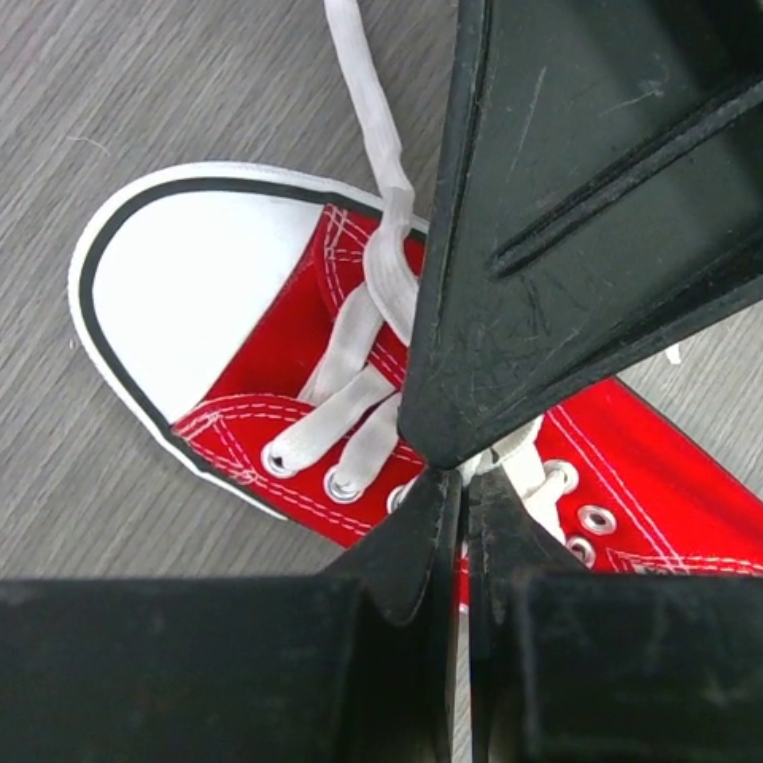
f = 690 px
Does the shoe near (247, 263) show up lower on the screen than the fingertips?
No.
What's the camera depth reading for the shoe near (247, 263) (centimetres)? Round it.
The distance between the lens and the shoe near (247, 263) is 17 cm.
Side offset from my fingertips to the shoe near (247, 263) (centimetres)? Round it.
Relative to the jaws, the side-to-side position of the shoe near (247, 263) is 5 cm left.
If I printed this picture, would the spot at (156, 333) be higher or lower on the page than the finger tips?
The spot at (156, 333) is higher in the picture.
